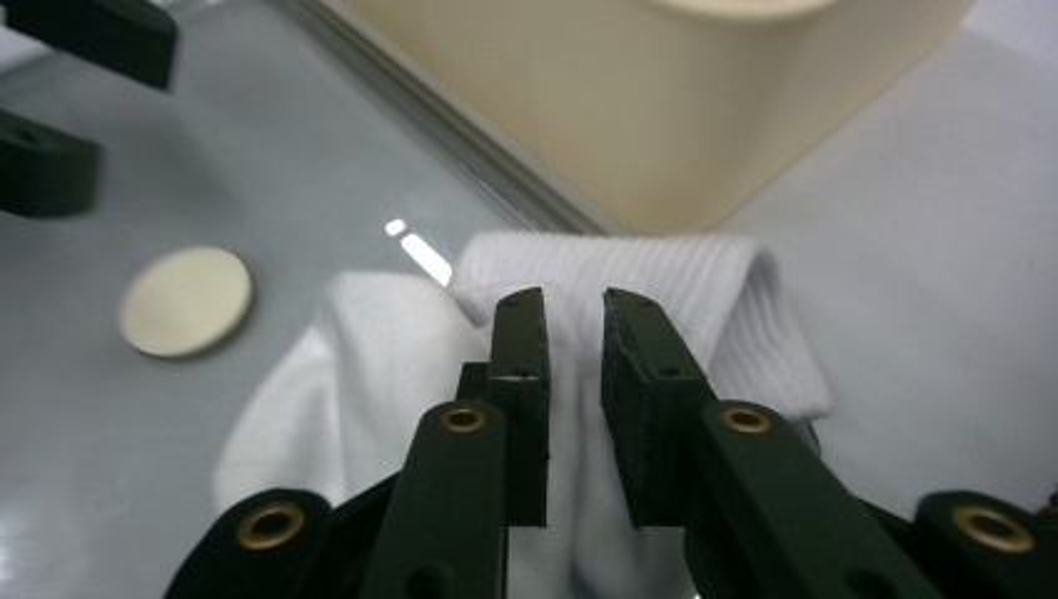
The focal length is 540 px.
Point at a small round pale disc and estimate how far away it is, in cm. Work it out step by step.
Location: (185, 305)
Endpoints: (140, 348), (233, 255)
Span in the image = sqrt((233 - 140)**2 + (348 - 255)**2) = 132 px
Actual span ~ 3.4 cm
Depth = focal length * actual span / span in the image = 540 * 3.4 / 132 = 13.9 cm
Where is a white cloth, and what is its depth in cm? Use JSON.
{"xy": [343, 448], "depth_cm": 9.9}
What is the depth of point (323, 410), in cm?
10.3
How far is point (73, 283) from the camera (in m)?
0.160
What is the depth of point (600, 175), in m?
0.152
